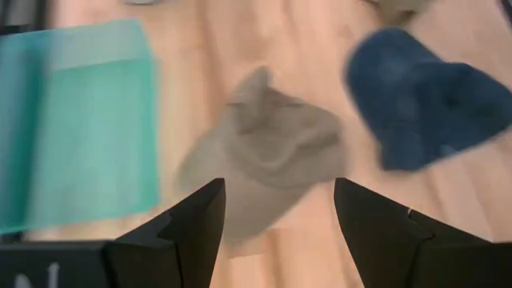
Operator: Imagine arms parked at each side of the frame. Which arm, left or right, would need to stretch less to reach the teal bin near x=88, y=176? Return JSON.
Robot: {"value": "left"}
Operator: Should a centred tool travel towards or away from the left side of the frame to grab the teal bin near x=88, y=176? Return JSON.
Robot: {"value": "towards"}
